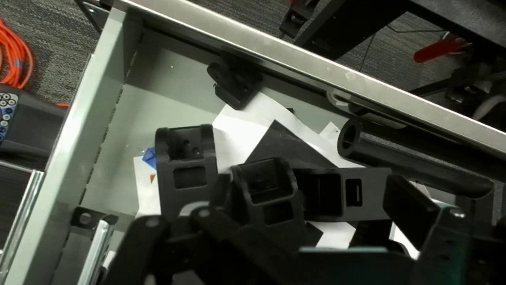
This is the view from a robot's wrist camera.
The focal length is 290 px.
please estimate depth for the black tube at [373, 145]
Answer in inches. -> Roughly 10.3 in
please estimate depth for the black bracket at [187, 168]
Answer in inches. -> Roughly 8.6 in
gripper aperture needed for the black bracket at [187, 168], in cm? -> Roughly 4.4 cm
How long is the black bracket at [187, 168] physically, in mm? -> Roughly 62 mm
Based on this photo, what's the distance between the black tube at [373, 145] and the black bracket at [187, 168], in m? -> Roughly 0.164 m
